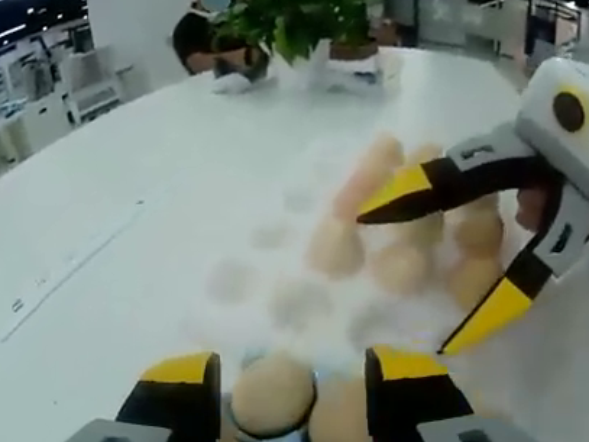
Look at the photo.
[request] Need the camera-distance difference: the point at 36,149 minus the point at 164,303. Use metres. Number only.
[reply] 1.464
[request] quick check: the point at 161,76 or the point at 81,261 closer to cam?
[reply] point at 81,261
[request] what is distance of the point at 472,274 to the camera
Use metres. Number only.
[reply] 0.169
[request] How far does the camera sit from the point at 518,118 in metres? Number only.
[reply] 0.154
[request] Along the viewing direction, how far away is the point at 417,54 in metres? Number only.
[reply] 1.284
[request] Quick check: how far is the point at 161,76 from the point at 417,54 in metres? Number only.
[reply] 2.521
